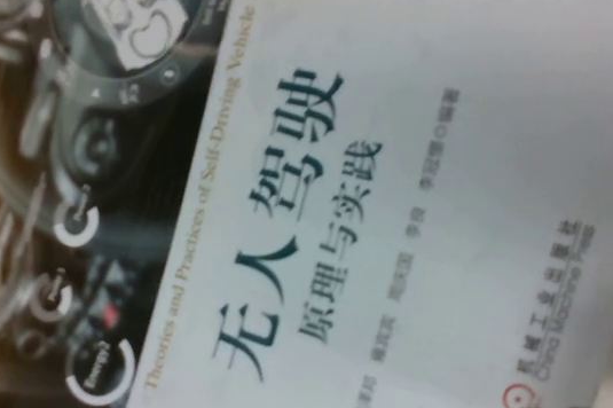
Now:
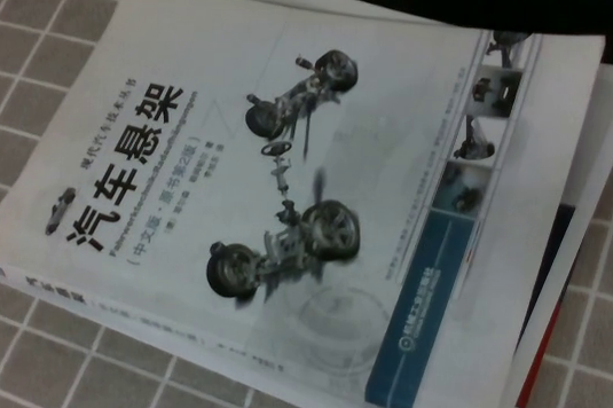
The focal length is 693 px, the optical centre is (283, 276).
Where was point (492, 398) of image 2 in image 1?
out of view
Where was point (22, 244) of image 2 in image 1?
out of view
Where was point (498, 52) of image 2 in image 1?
out of view
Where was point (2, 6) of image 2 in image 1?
out of view
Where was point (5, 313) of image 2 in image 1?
out of view
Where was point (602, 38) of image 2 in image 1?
out of view
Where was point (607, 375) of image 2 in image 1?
out of view
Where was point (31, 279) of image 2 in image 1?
out of view
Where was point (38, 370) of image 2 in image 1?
out of view
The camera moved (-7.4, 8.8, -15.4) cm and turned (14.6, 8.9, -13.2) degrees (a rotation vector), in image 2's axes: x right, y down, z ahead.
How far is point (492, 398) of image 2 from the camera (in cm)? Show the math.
Same point in image 1: out of view, so can't triangulate
Depth ≈ 28.6 cm
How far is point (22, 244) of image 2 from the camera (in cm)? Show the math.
Same point in image 1: out of view, so can't triangulate
Depth ≈ 35.9 cm
